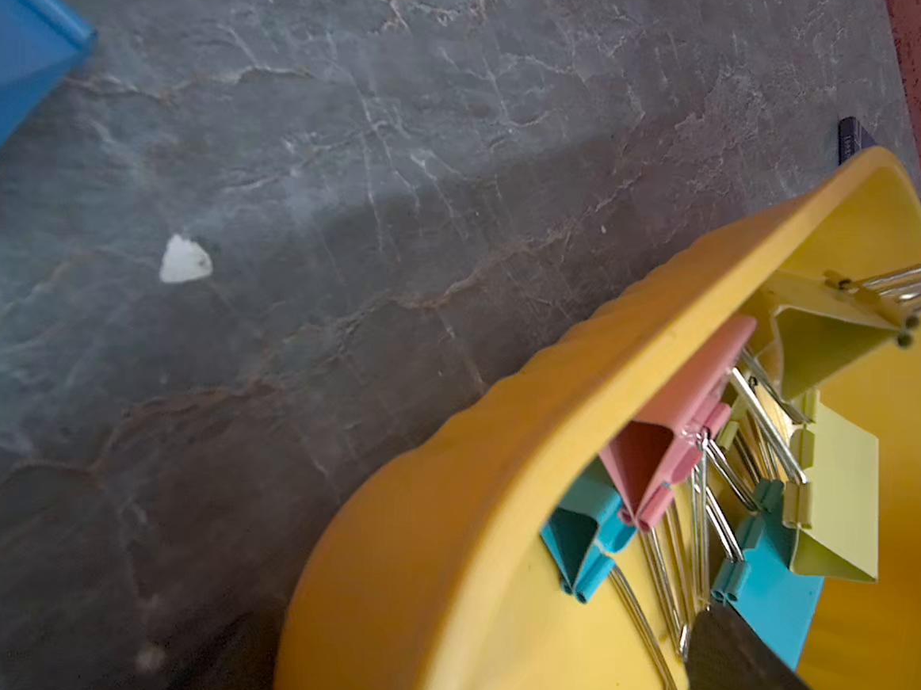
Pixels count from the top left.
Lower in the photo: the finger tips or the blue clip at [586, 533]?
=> The finger tips.
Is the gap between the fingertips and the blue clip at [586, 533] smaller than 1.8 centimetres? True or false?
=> False.
